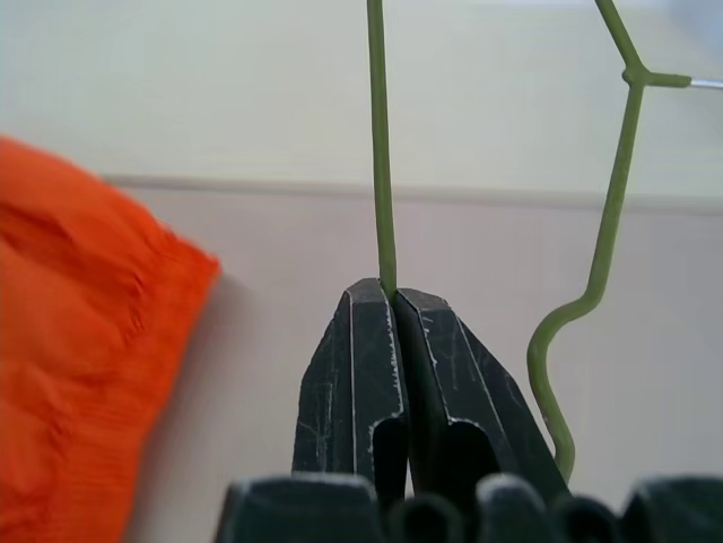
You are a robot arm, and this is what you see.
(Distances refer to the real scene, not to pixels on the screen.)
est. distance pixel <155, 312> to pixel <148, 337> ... 1.1cm
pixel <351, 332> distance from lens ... 7.2cm
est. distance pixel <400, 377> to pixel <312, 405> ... 1.3cm
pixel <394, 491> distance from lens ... 6.2cm
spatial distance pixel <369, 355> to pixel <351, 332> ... 0.6cm
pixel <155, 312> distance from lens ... 18.9cm
